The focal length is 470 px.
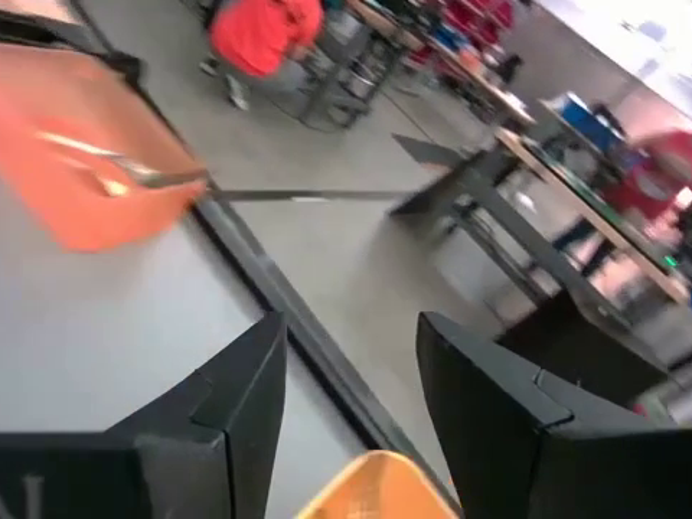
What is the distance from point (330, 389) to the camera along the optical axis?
41.5 cm

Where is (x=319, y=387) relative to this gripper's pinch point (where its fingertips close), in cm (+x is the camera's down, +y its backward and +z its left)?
(9.6, -30.6, 2.9)

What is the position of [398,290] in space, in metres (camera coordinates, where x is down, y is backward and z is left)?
(0.158, -2.433, -0.265)

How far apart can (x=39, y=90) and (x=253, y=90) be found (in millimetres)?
2862

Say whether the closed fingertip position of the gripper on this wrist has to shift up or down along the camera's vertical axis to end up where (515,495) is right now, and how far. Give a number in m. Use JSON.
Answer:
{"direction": "down", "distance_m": 0.017}

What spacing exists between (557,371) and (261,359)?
2424 millimetres

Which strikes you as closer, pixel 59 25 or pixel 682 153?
pixel 59 25

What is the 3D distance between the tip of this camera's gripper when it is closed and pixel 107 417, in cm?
24.6

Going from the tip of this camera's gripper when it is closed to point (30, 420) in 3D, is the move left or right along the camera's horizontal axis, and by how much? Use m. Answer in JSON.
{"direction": "left", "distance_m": 0.185}

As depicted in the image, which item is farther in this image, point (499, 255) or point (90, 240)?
point (499, 255)

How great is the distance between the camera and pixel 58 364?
287 mm

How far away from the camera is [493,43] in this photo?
548.5 cm

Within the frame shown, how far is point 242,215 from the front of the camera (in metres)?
2.043

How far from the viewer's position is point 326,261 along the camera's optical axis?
2.201 m

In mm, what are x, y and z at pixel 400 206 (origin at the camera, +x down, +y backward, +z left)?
(-342, -3057, -343)

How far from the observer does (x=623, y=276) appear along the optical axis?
2.881 metres

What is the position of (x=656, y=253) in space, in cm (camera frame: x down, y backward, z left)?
(-3.4, -249.9, -160.5)

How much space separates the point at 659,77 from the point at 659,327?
2692 millimetres

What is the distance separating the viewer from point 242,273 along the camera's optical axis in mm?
448

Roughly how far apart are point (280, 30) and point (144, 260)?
2296 millimetres

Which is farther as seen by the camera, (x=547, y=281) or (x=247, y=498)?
(x=547, y=281)

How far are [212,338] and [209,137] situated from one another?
2.138 meters

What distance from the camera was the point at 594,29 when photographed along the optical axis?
4574mm

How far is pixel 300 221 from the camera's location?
2304 mm

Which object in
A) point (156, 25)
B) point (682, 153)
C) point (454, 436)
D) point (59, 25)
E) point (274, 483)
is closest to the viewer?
point (454, 436)

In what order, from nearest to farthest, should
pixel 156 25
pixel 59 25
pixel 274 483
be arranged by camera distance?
1. pixel 274 483
2. pixel 59 25
3. pixel 156 25

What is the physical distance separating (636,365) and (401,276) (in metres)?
1.161
